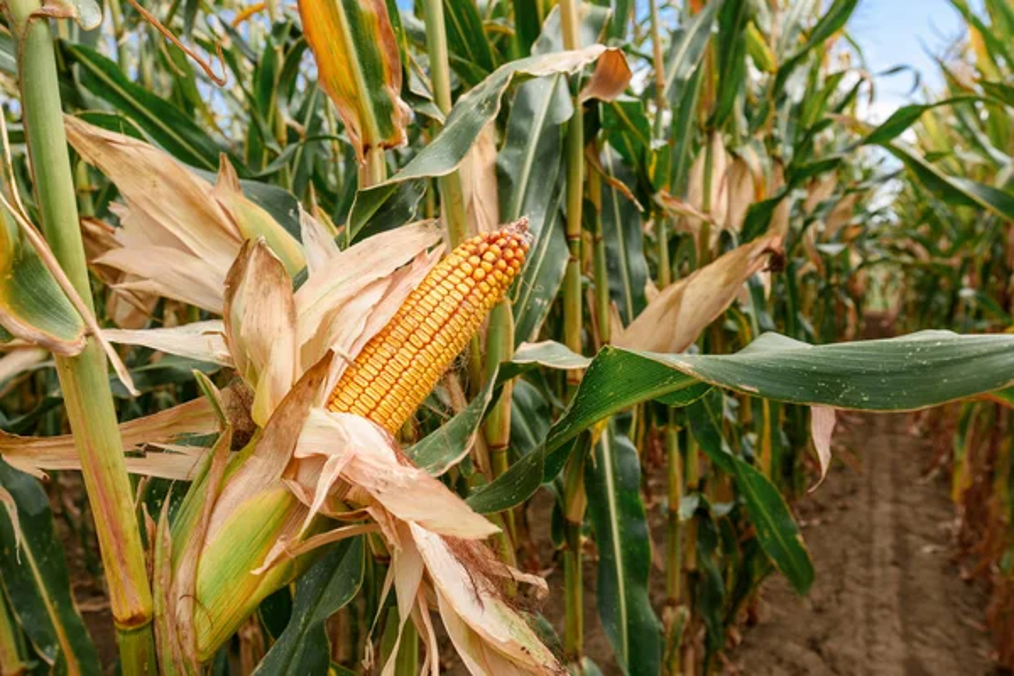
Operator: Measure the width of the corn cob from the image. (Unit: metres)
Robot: about 0.04m
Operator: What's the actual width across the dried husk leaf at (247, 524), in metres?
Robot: about 0.07m
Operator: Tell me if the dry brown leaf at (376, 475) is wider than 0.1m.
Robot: no
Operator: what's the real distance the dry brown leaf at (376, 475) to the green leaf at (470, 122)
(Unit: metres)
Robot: about 0.27m
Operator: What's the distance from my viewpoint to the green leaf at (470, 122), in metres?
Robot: about 0.67m
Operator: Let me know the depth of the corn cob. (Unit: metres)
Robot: about 0.58m
